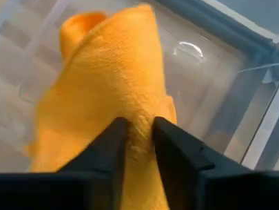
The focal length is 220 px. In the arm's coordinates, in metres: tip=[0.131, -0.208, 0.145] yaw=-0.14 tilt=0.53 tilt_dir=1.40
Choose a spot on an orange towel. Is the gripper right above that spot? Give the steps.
Orange towel: pixel (110, 67)
Spot straight below the gripper: (142, 126)
Offset right in the picture ~ -0.015 m
Offset up in the picture ~ 0.029 m
Picture right, in the arm's axes = (cos(yaw), sin(yaw)) = (cos(-0.14), sin(-0.14)) = (0.990, -0.140)
Picture up, in the arm's axes = (-sin(yaw), cos(yaw)) = (0.140, 0.990)
Move = offset right * picture right + offset up * picture up = -0.015 * (0.990, -0.140) + 0.029 * (0.140, 0.990) = (-0.011, 0.031) m
New position = tip + move = (0.131, -0.208) + (-0.011, 0.031) = (0.120, -0.177) m
Distance to move = sqrt((-0.011)**2 + 0.031**2) = 0.033 m
Lined up (within 0.02 m)? 0.033 >= 0.02, so no
